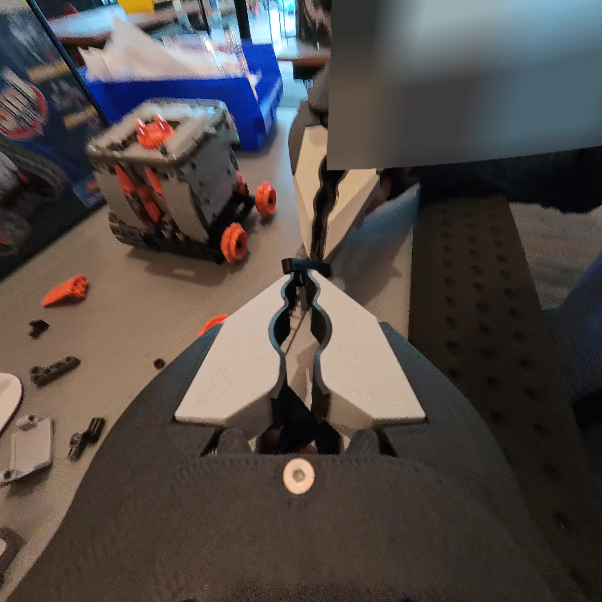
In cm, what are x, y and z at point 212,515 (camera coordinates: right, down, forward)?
(-1.5, 3.8, 4.4)

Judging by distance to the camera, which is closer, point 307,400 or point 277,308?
point 277,308

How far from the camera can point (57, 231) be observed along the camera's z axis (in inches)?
12.18

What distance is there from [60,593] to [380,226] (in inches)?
12.52

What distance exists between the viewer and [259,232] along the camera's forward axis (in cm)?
30.3

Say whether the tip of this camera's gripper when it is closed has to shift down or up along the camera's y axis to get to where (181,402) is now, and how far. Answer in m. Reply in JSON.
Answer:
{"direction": "down", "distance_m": 0.042}

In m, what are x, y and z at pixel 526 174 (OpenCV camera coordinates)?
(0.242, -0.136, 0.271)

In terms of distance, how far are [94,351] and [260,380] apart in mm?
224

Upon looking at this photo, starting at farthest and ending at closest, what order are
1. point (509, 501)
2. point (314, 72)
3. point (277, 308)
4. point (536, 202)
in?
point (314, 72)
point (536, 202)
point (277, 308)
point (509, 501)

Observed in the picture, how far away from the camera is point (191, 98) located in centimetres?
36.5

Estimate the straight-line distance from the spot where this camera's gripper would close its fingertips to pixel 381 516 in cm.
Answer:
12.1

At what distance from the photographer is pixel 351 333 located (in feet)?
0.29

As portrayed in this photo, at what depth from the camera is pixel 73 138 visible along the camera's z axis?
0.30 metres

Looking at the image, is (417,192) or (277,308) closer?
(277,308)

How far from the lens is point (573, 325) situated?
198mm

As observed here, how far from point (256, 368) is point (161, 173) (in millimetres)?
195

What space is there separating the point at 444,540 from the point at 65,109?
0.47 metres

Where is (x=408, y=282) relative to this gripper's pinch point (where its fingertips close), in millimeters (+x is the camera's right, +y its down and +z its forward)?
(105, -3, 96)

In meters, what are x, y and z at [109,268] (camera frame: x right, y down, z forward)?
(-0.211, -0.035, 0.279)

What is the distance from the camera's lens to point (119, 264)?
0.28 meters

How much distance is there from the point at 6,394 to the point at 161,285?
5.51 inches

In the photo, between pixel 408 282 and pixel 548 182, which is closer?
pixel 408 282

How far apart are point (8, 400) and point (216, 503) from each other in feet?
0.86

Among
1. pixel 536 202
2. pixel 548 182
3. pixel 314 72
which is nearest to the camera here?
pixel 548 182

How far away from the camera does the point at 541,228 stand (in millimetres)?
1378

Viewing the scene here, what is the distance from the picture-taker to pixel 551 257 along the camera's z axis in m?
1.25

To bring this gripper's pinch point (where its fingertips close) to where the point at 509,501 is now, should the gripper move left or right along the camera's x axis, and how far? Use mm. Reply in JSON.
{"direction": "right", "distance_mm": 40}
